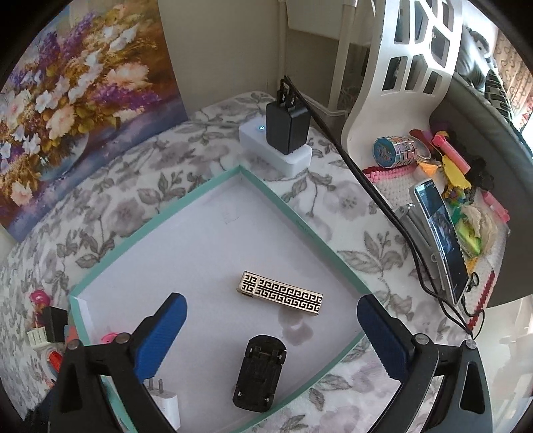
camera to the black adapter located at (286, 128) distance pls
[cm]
21.3 centimetres

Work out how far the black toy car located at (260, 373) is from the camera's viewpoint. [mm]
145 millimetres

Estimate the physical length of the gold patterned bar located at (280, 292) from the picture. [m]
0.081 metres

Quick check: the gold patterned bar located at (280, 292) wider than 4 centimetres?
no

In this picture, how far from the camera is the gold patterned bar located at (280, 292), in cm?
18.7 centimetres

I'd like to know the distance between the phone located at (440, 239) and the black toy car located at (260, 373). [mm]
242 millimetres

